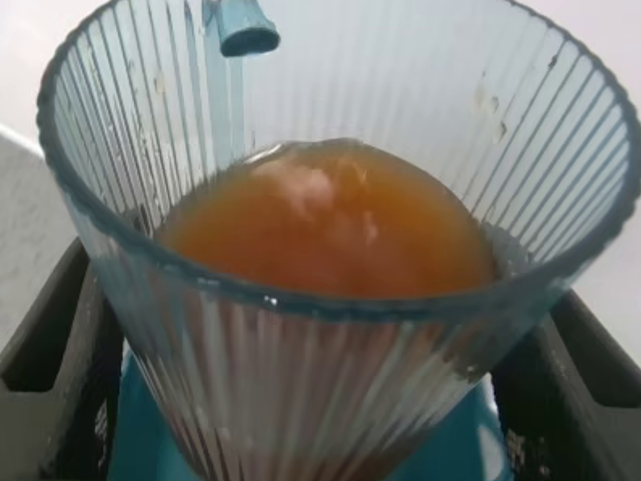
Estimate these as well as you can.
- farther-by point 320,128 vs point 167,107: 2.5 cm.
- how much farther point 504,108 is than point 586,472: 3.8 cm.
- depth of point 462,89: 12.2 cm.
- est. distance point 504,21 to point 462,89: 1.6 cm.
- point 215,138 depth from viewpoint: 12.9 cm.
